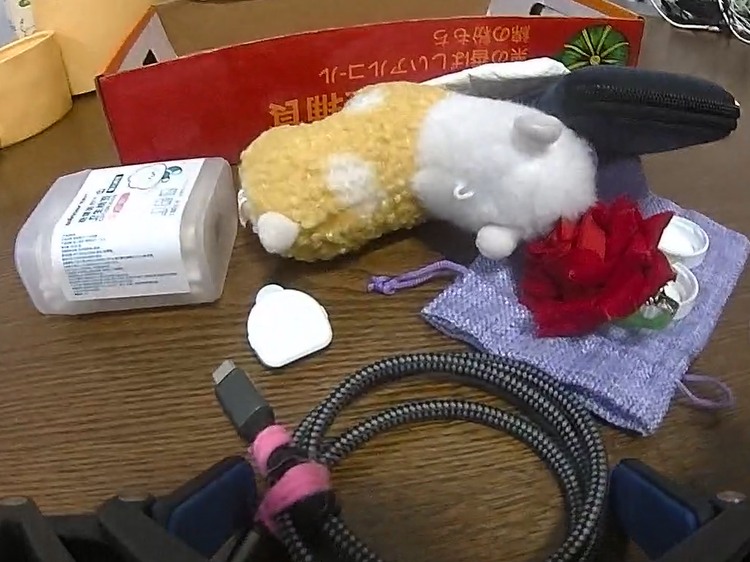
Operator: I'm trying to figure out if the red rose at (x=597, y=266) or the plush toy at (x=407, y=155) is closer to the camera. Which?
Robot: red rose
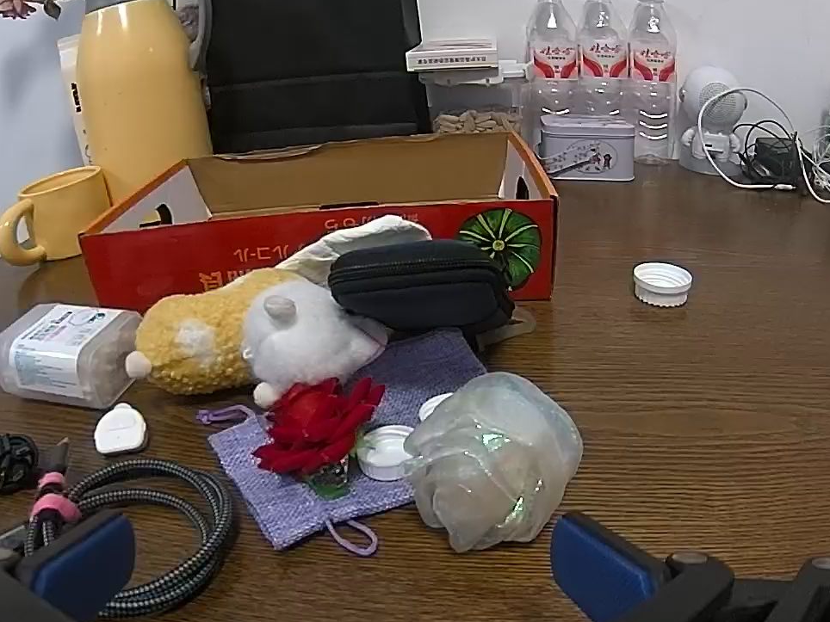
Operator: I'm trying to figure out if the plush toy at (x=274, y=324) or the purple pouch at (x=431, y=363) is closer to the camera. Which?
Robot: plush toy
